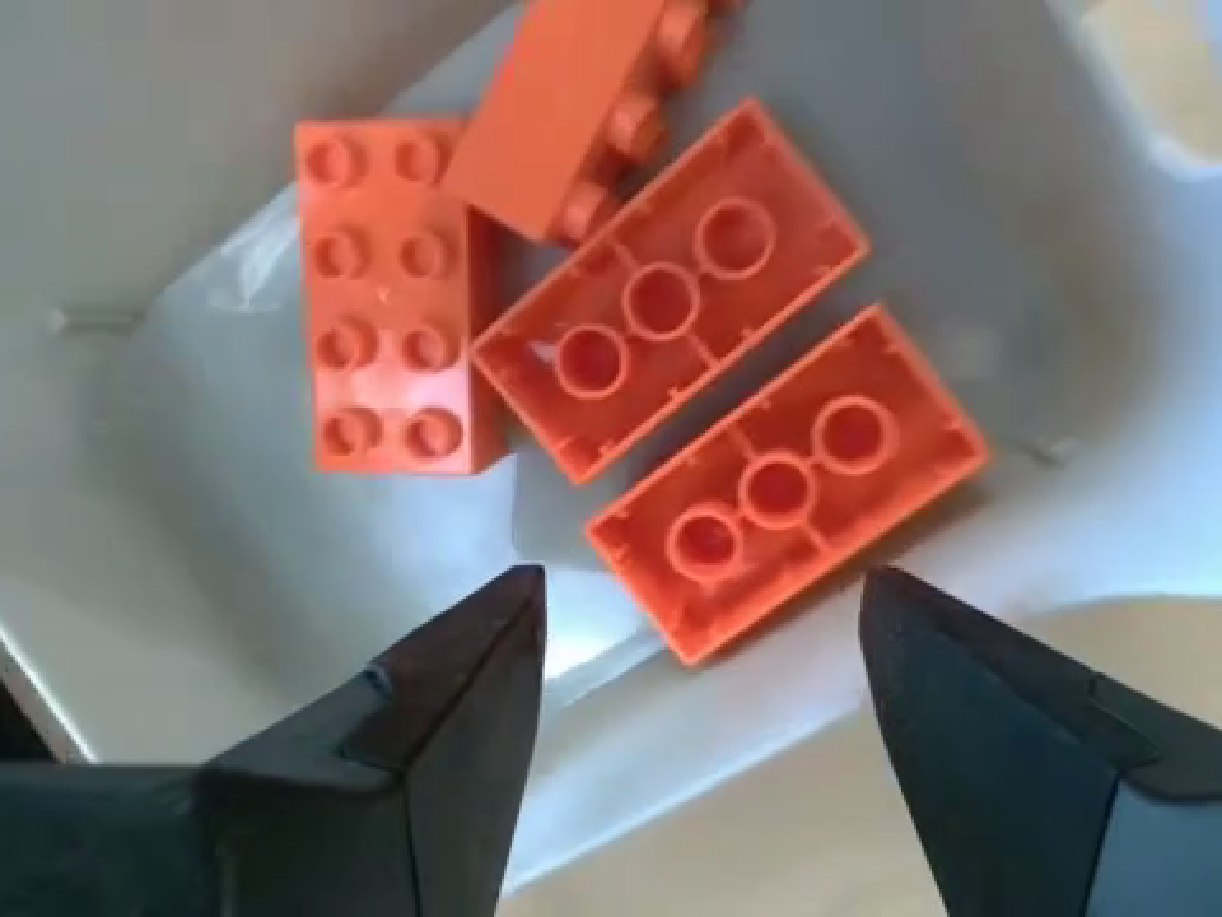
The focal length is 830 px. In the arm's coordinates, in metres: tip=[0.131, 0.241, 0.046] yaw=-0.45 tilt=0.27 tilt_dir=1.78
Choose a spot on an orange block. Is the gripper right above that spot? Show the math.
Orange block: pixel (849, 444)
Spot straight below the gripper: (736, 543)
Gap right in the image ~ 0.019 m
Gap up in the image ~ 0.018 m
Image right, in the arm's axes = (cos(yaw), sin(yaw)) = (cos(-0.45), sin(-0.45)) = (0.900, -0.435)
Image up, in the arm's axes = (-sin(yaw), cos(yaw)) = (0.435, 0.900)
Move = gap right * image right + gap up * image up = 0.019 * (0.900, -0.435) + 0.018 * (0.435, 0.900) = (0.025, 0.008) m
Target = tip + move = (0.131, 0.241) + (0.025, 0.008) = (0.156, 0.249) m
Length of the move = sqrt(0.025**2 + 0.008**2) = 0.026 m
Lined up (within 0.02 m)? 0.026 >= 0.02, so no
